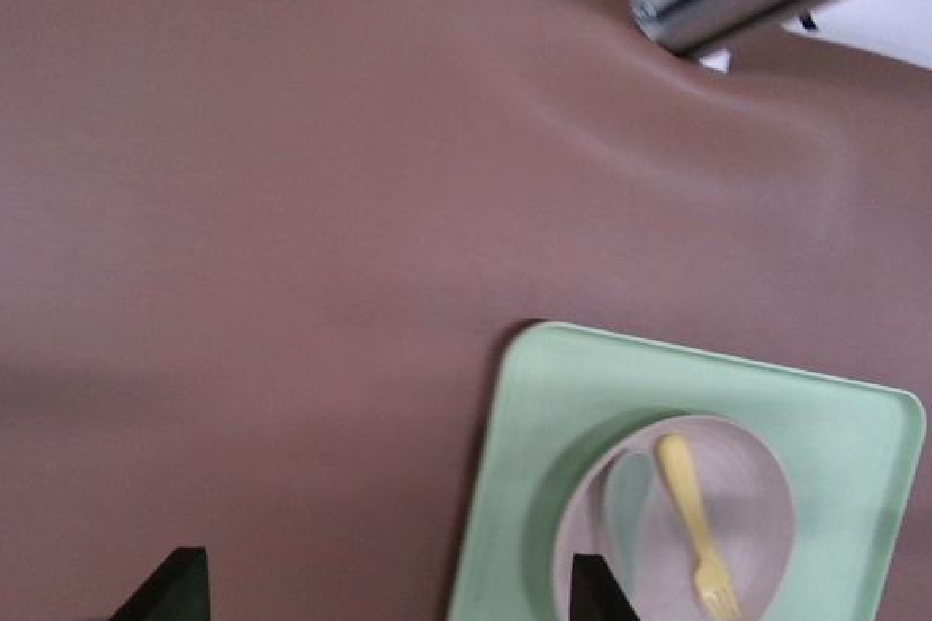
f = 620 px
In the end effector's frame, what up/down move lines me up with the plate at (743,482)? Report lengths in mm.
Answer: 56 down
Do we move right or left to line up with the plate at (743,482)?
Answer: right
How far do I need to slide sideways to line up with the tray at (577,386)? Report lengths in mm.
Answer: 110 to the right
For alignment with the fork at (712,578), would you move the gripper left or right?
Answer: right
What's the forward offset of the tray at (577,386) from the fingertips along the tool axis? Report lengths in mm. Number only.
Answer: 254
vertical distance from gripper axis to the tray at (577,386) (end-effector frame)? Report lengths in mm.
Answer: 18 up
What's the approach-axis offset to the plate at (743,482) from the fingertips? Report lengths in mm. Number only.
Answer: 282
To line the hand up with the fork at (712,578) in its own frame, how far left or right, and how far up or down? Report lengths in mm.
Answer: 216 to the right, 125 down
